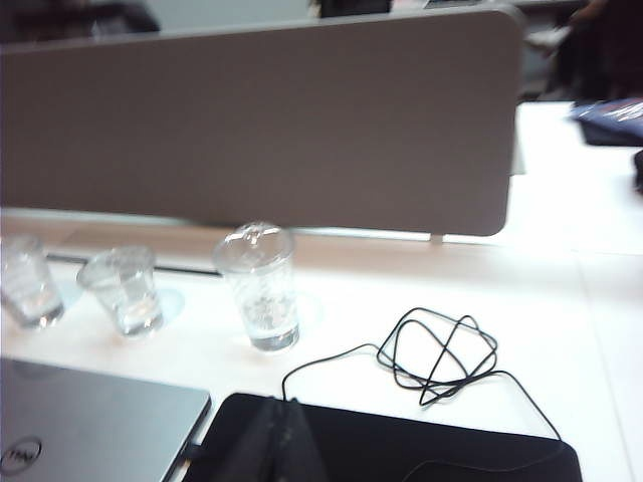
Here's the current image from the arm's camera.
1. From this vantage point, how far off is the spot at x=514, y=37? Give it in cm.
Around 52.9 cm.
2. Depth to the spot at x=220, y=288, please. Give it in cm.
It's about 70.3 cm away.
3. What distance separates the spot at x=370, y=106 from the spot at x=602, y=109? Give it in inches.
Around 29.5 in.
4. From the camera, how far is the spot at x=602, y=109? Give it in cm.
I'd say 107.4 cm.
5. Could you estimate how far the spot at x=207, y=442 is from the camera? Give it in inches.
18.6 in.
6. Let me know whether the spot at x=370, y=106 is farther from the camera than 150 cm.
No.
